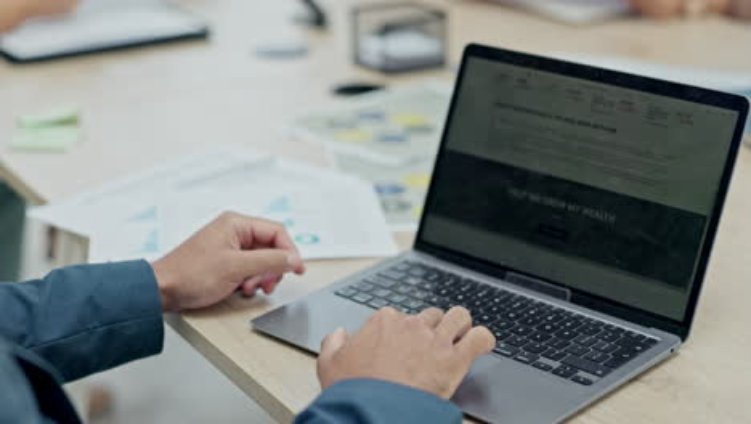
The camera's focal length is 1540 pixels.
1. Which of the green sticky note at (47, 138) and the laptop keyboard at (509, 322) is the camera farther from?
green sticky note
2. From where the camera stands, is the laptop screen at (578, 182) or pixel (13, 156) closer?
laptop screen at (578, 182)
3. Estimate how far the laptop keyboard at (509, 322) lies from pixel (634, 301) in the physical scene. In feet, please. Digits only.
0.3
4. Which one's nearer, pixel (634, 301) or pixel (64, 36)?
pixel (634, 301)
